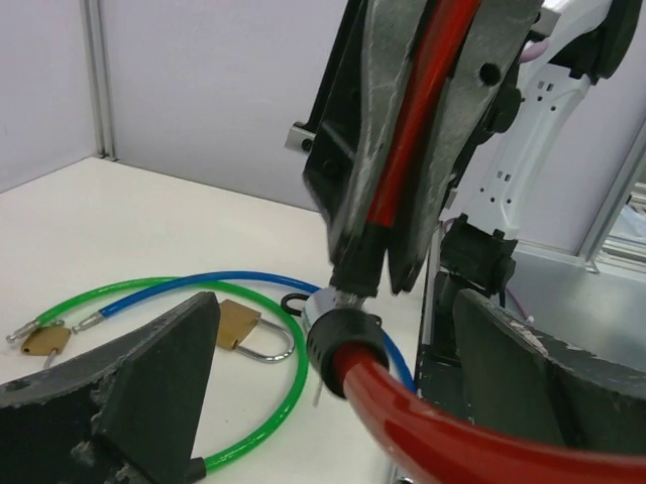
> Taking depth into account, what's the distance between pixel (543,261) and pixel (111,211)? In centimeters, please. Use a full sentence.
Measured point to point, pixel (543,261) and pixel (111,211) are 75.9 centimetres apart.
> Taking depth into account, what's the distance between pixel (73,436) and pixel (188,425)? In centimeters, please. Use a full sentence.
Measured point to point, pixel (73,436) and pixel (188,425) are 5.4 centimetres apart.
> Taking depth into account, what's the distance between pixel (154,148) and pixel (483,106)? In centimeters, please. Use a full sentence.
Measured point to point, pixel (154,148) and pixel (483,106) are 92.8 centimetres apart.
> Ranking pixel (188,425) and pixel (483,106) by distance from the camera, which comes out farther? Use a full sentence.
Ranking pixel (188,425) and pixel (483,106) by depth, the farther comes out as pixel (483,106).
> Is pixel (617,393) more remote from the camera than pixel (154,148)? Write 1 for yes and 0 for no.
0
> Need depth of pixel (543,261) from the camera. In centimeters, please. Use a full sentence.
The camera's distance to pixel (543,261) comes out to 78.4 centimetres.
